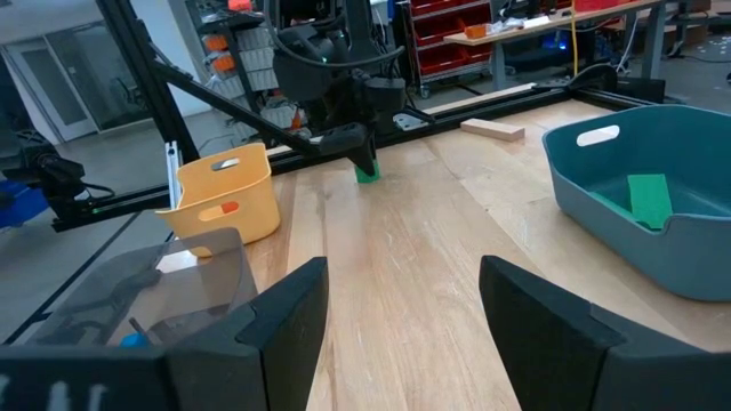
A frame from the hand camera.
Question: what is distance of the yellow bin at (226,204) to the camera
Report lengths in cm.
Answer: 44.1

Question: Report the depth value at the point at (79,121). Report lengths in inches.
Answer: 189.3

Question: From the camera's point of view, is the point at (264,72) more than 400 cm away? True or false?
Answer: false

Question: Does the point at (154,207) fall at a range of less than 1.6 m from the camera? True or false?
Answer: true

